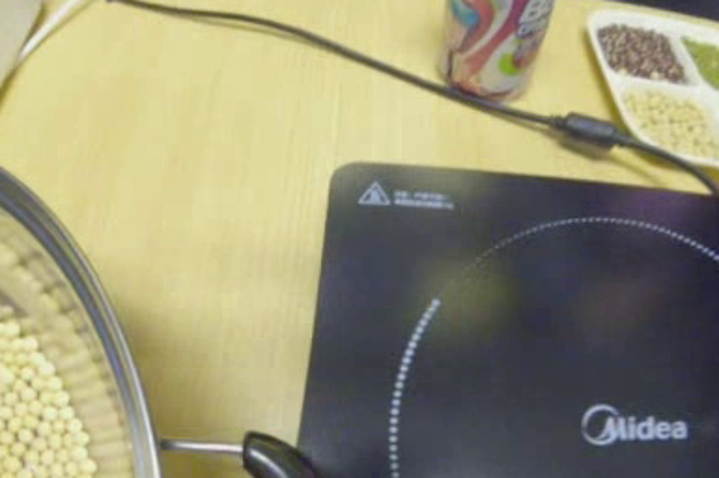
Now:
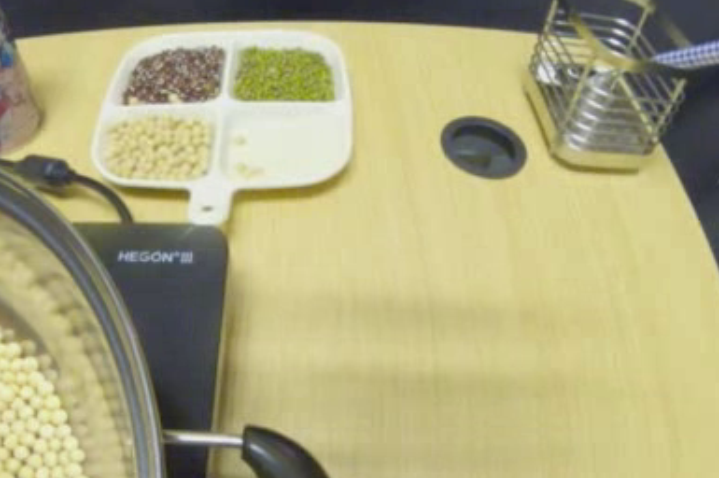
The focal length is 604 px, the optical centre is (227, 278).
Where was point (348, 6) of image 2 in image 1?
[687, 2]
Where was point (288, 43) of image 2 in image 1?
[708, 39]
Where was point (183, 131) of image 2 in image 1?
[683, 111]
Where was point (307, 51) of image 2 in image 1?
out of view
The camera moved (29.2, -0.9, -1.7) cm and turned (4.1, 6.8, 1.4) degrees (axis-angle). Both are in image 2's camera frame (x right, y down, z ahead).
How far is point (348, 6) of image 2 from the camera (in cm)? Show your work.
Match in image 1: (687, 2)
Lens distortion: too large to triangulate
Depth by eye ≈ 49.6 cm
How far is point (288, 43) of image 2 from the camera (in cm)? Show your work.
Match in image 1: (708, 39)
Lens distortion: too large to triangulate
Depth by eye ≈ 39.5 cm
